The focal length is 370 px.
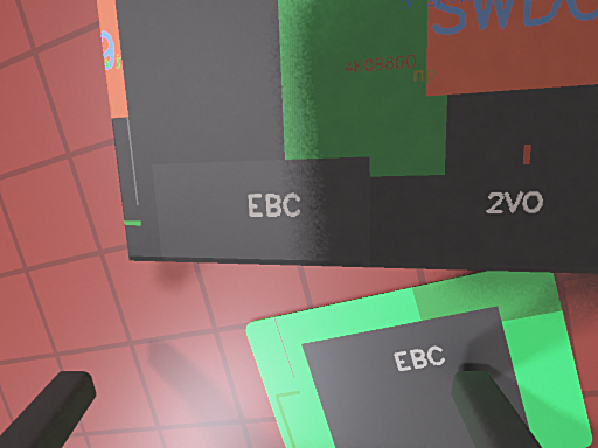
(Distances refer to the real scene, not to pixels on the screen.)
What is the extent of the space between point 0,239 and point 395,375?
0.462 ft

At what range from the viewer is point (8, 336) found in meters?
0.14

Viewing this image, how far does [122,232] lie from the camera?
0.391 feet

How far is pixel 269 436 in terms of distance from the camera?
12.1cm

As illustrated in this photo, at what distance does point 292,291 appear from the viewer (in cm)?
11.0

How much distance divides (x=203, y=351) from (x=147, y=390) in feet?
0.09

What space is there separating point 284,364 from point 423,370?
0.04 meters

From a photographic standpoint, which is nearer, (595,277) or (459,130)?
(459,130)

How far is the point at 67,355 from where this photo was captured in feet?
0.44

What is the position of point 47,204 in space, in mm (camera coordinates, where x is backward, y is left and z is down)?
(-124, 84, -6)

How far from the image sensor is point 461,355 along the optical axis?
10.2 cm

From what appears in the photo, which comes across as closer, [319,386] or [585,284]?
[585,284]

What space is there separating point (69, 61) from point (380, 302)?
117mm

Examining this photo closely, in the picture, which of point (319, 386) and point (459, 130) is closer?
point (459, 130)

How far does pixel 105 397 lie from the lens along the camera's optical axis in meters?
0.13

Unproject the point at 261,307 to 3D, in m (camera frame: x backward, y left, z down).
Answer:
(-0.113, 0.012, 0.026)

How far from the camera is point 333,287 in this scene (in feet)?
0.35
